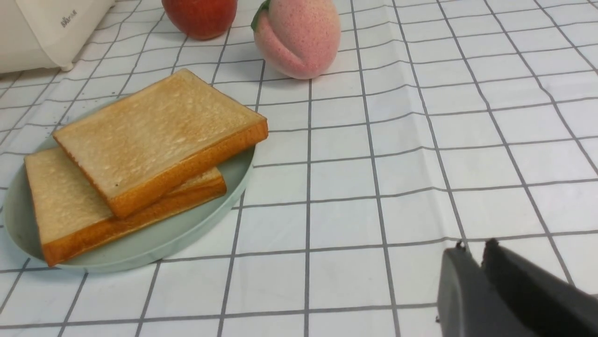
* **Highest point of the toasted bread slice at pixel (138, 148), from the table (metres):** 0.046
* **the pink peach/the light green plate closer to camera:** light green plate
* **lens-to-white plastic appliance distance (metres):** 0.415
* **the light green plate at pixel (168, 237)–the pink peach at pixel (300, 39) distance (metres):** 0.190
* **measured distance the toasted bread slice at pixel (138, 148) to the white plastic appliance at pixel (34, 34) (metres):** 0.233
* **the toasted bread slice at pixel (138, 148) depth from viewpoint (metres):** 0.286
